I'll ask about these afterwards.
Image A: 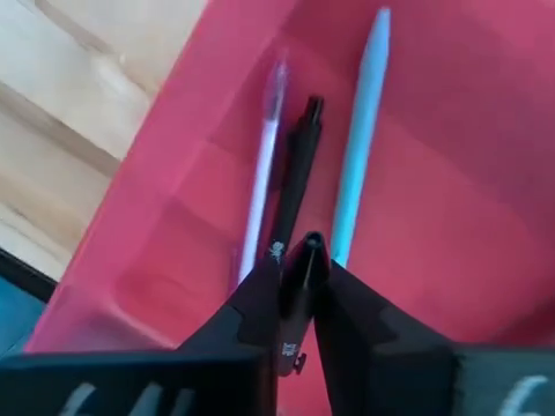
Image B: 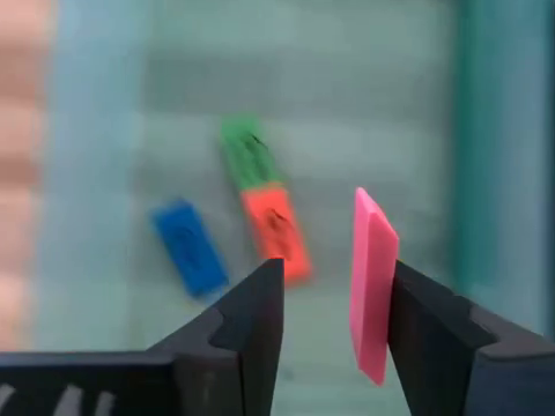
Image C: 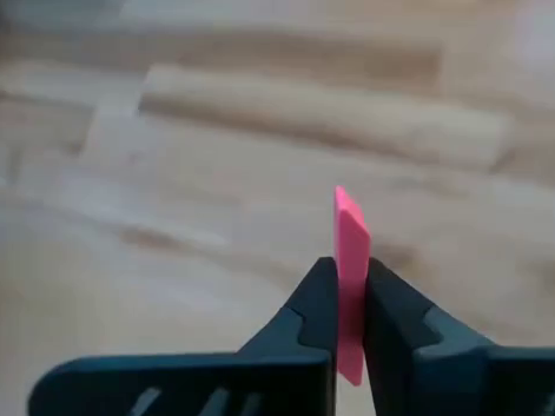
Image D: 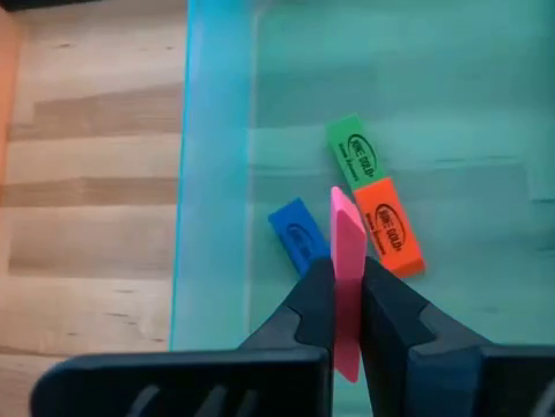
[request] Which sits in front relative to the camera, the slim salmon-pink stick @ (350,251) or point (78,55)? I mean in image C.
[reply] the slim salmon-pink stick @ (350,251)
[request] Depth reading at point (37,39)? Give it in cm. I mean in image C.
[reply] 38.6 cm
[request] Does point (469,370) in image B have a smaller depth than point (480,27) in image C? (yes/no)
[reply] yes
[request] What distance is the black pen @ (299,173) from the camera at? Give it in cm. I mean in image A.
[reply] 15.7 cm
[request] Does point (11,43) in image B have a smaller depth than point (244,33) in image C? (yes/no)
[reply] yes
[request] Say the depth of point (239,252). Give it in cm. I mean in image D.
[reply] 21.2 cm
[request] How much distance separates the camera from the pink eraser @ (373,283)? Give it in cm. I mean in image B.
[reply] 9.1 cm
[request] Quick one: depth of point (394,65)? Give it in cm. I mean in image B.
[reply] 20.7 cm
